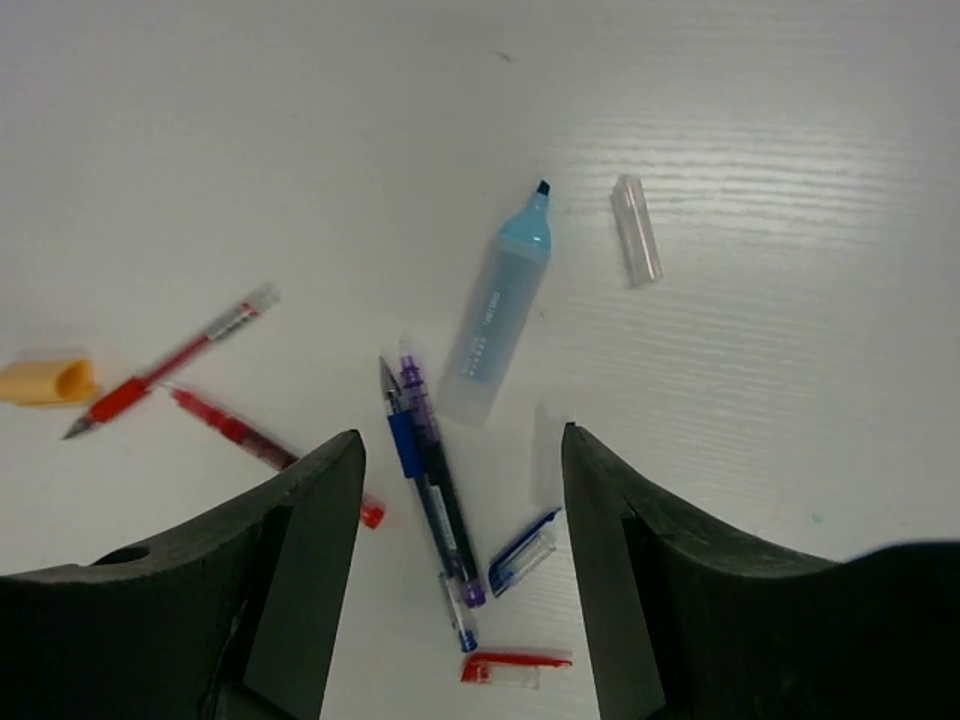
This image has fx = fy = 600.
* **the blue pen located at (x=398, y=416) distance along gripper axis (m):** 0.069
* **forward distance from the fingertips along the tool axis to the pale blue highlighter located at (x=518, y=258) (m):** 0.107
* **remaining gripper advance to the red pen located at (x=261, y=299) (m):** 0.119
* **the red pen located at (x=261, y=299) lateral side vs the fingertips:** left
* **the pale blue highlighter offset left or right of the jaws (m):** 0.020 to the right
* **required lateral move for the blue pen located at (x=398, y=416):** left
